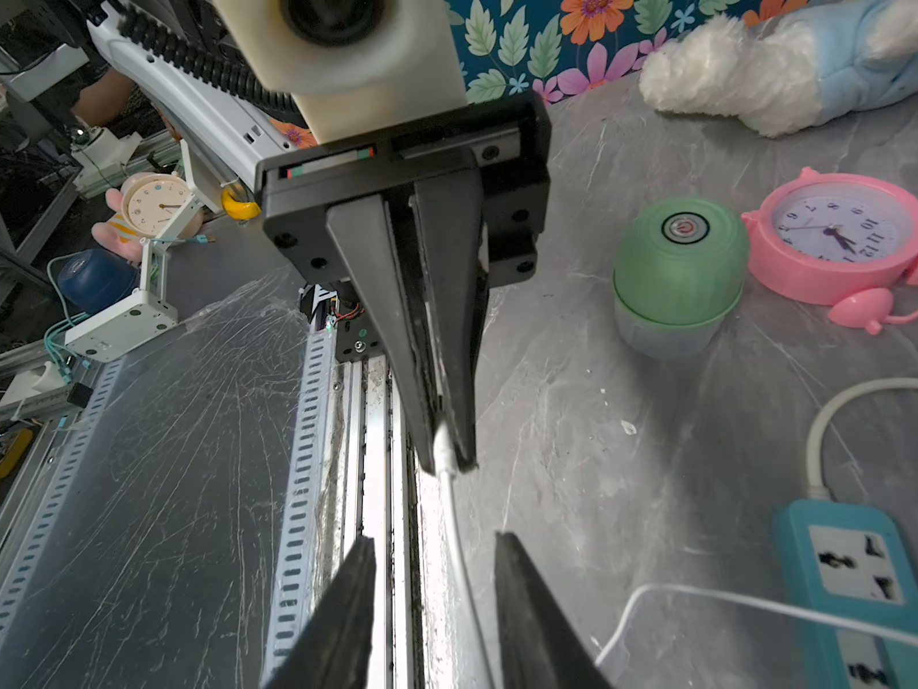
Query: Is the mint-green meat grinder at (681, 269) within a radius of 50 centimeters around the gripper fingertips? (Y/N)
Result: Y
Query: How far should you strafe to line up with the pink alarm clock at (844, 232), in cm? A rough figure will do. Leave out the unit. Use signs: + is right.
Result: 34
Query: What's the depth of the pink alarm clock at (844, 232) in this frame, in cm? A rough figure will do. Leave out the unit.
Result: 32
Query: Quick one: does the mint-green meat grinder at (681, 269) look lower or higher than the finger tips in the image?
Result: higher
